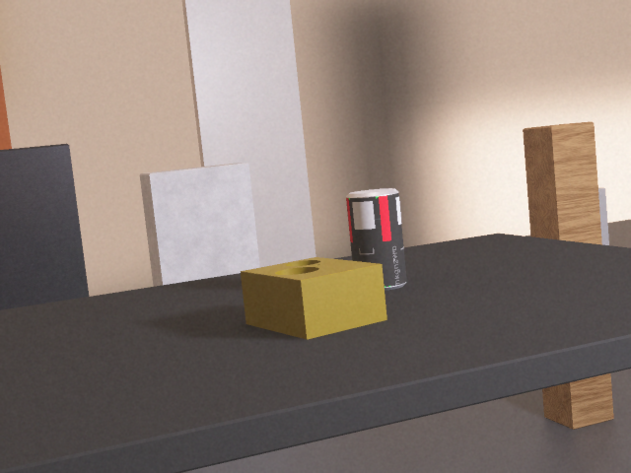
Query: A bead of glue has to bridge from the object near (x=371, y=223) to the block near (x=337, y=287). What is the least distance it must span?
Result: 9 cm
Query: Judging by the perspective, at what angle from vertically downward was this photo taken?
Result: 84 deg
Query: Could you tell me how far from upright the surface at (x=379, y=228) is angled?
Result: 0 deg
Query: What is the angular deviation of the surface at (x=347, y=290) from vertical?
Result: 0 deg
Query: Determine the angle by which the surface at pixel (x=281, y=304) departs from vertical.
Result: 0 deg
